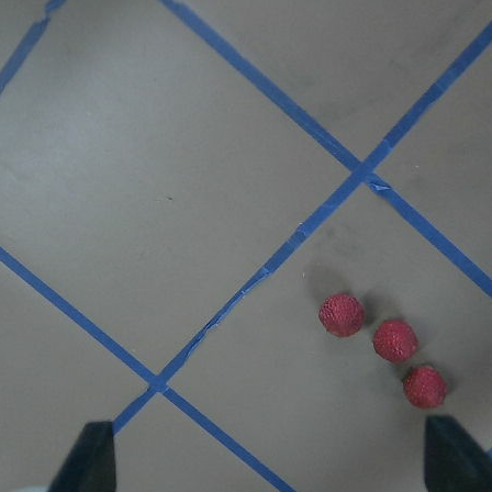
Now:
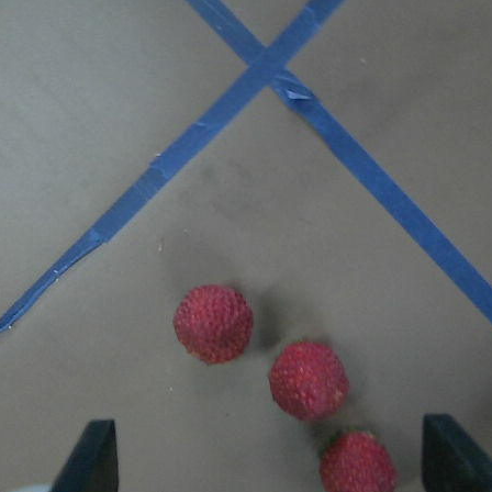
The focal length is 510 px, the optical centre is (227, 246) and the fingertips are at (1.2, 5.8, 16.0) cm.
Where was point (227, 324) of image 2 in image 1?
[354, 316]
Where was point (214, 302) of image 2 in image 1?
[344, 305]
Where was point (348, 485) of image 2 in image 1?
[421, 393]
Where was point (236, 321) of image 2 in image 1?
[357, 313]
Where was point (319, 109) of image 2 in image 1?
[393, 193]
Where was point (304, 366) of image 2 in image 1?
[396, 334]
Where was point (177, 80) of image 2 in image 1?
[309, 182]
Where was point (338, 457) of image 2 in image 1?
[414, 380]
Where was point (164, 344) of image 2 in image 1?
[309, 327]
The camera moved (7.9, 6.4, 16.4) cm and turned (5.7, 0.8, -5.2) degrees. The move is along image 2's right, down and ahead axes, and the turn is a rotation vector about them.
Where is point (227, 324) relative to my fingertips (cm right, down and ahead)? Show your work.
Same point in image 1: (354, 316)
Lens distortion: small
Without the rotation = (354, 316) rotated by (-5.7, -0.8, 5.2) degrees = (340, 379)
Shift in x = 340 - 227 = 113 px
Pixels from centre = 340 - 227 = 113 px
Depth = (focal length * move right - pixels from centre * move ahead) / shift = (510 * 7.9 - 113 * 16.4) / 113 = (4029 - 1853.2) / 113 = 2175.8 / 113 = 19.3 cm
Right of the camera = (x - centre x) * depth / focal length = (227 - 227) * 19.3 / 510 = 0.0 cm
Down from the camera = (y - centre y) * depth / focal length = (324 - 246) * 19.3 / 510 = 3.0 cm
From the fingertips = (right, down, depth) - fingertips = (0.0, 3.0, 19.3) - (1.2, 5.8, 16.0) = (-1.2, -2.8, 3.3) cm
Between the fingers? no
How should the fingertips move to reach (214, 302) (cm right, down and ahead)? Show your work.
Same point in image 1: (344, 305)
Lens distortion: small
Without the rotation = (344, 305) rotated by (-5.7, -0.8, 5.2) degrees = (330, 367)
Shift in x = 330 - 214 = 116 px
Pixels from centre = 330 - 227 = 103 px
Depth = (focal length * move right - pixels from centre * move ahead) / shift = (510 * 7.9 - 103 * 16.4) / 116 = (4029 - 1689.2) / 116 = 2339.8 / 116 = 20.2 cm
Right of the camera = (x - centre x) * depth / focal length = (214 - 227) * 20.2 / 510 = -0.5 cm
Down from the camera = (y - centre y) * depth / focal length = (302 - 246) * 20.2 / 510 = 2.2 cm
From the fingertips = (right, down, depth) - fingertips = (-0.5, 2.2, 20.2) - (1.2, 5.8, 16.0) = (-1.7, -3.6, 4.2) cm
Between the fingers? no
